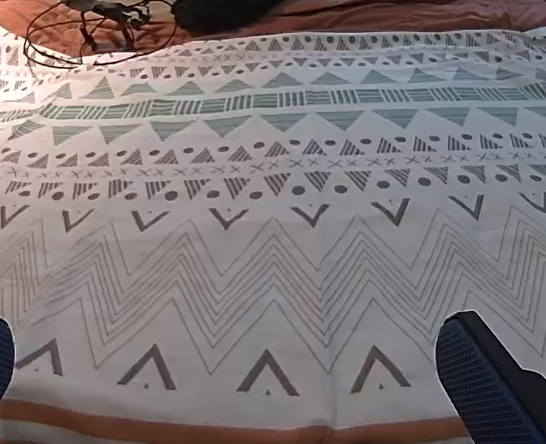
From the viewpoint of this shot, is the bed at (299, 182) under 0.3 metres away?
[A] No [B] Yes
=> [A] No
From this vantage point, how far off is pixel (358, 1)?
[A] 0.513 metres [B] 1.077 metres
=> [B] 1.077 metres
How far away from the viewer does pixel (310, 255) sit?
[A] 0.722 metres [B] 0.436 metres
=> [B] 0.436 metres
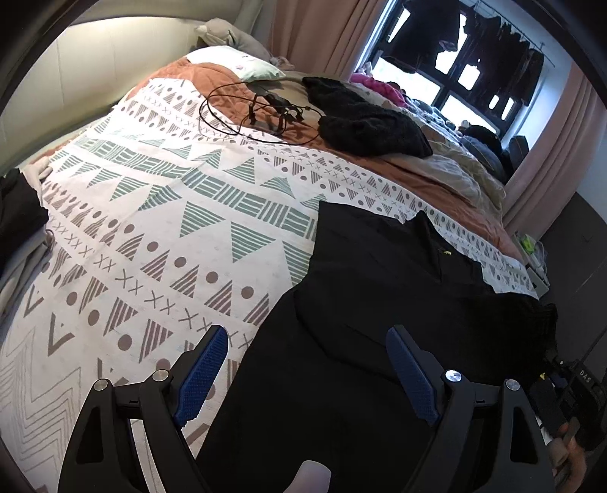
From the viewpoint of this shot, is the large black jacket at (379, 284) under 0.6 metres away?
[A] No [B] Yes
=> [B] Yes
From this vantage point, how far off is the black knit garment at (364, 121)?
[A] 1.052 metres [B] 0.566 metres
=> [B] 0.566 metres
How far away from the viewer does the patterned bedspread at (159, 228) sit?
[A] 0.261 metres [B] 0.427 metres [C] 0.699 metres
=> [A] 0.261 metres
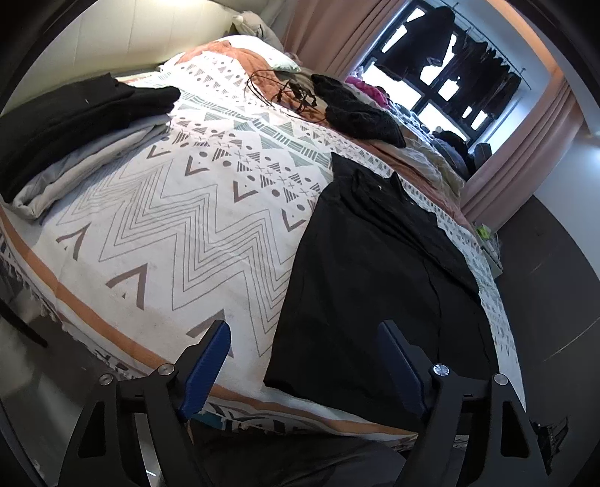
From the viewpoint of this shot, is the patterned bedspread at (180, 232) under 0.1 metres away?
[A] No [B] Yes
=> [A] No
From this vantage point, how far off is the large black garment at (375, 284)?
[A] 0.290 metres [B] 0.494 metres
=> [A] 0.290 metres
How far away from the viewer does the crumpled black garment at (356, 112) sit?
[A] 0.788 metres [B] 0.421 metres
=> [A] 0.788 metres
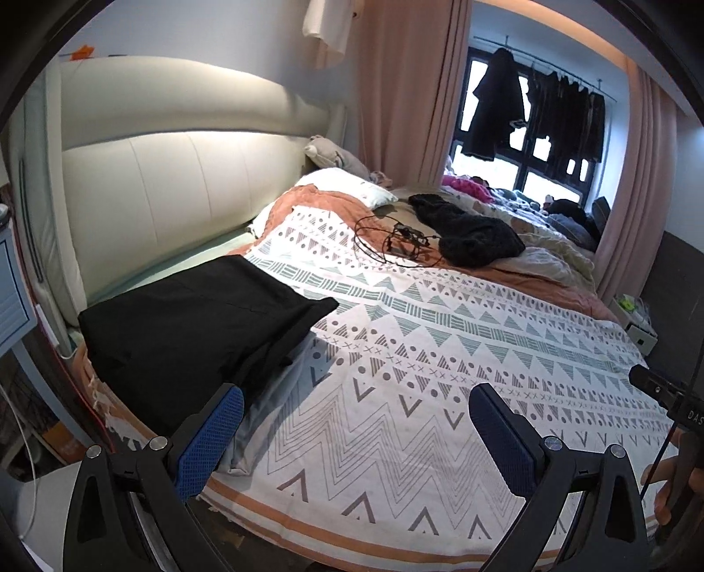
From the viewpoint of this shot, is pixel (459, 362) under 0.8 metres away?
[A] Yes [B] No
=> [A] Yes
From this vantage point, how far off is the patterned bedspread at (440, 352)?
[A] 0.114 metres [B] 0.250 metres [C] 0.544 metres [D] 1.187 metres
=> [C] 0.544 metres
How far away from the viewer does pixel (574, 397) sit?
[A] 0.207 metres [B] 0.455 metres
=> [B] 0.455 metres
